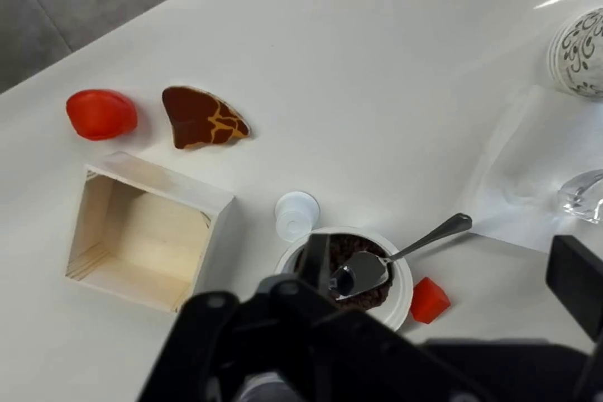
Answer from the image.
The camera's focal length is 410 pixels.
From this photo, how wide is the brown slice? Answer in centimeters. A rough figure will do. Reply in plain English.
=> The width of the brown slice is 7 cm.
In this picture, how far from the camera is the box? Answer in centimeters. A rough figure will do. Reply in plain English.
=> From the lens, the box is about 48 cm away.
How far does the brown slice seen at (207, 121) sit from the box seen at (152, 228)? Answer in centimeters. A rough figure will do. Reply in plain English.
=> The box seen at (152, 228) and the brown slice seen at (207, 121) are 15 cm apart.
